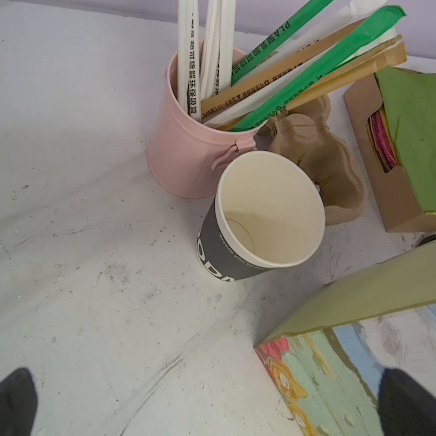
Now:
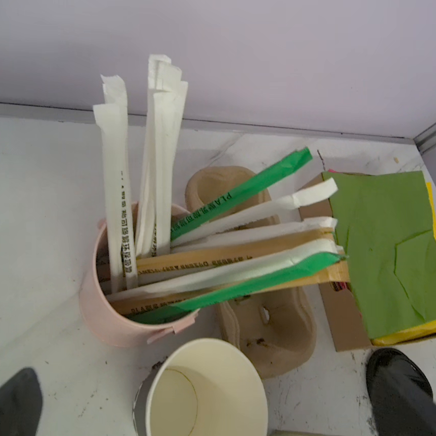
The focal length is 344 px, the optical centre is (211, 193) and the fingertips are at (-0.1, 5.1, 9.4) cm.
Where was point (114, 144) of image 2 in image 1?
out of view
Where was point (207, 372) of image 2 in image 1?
[263, 208]
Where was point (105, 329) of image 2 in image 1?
[174, 163]
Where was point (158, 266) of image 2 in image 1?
[220, 102]
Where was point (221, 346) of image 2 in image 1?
[277, 159]
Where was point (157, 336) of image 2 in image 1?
[221, 158]
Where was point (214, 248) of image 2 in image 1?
[275, 62]
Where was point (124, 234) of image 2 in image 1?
[192, 68]
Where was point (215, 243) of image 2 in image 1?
[276, 57]
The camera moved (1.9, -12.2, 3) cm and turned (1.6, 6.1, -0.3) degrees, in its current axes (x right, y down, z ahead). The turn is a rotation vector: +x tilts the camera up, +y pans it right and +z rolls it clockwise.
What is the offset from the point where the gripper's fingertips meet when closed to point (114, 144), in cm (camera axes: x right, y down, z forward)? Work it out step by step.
Same point in image 1: out of view, so can't triangulate
Estimated depth ≈ 21.0 cm
Right of the camera ≈ -5.9 cm
Down from the camera ≈ -2.8 cm
Offset = (right, down, depth) - fingertips = (-5.9, -2.8, 21.0) - (-0.1, 5.1, 9.4) = (-5.8, -7.9, 11.6) cm
Would closing now pinch that exact spot? no
